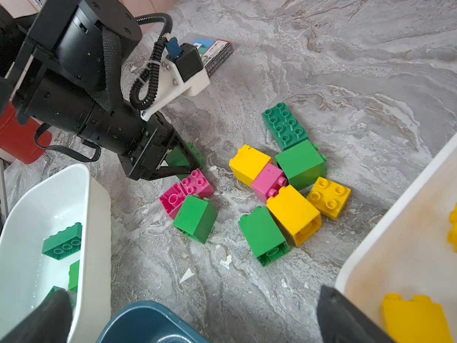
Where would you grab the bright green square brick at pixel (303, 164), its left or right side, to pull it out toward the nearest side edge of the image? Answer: right
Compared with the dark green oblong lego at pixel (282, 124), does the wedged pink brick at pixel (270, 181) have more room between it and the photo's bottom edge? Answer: no
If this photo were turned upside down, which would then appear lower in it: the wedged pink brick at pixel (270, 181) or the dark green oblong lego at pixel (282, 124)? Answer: the dark green oblong lego
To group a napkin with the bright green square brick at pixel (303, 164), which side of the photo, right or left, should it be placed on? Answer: right
